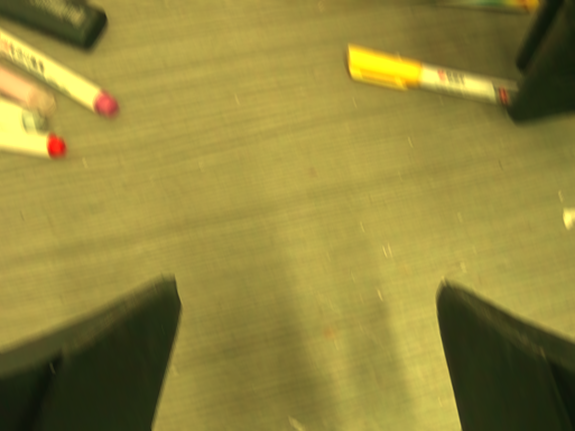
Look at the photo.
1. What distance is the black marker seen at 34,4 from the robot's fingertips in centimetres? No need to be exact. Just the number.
21
